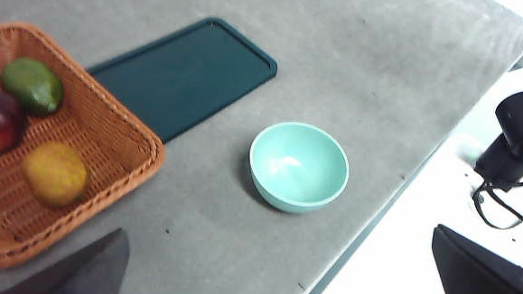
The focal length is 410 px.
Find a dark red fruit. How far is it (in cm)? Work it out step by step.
Position in the image: (3, 120)
Opposite edges: (6, 93), (6, 151)
Span in pixels = 151 - 93 = 58 px
Actual span ≈ 6.4 cm
Distance = focal length × actual span / span in pixels = 410 × 6.4 / 58 = 45.2 cm
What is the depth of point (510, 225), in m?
0.548
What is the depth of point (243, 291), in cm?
43.1
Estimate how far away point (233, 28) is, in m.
0.688
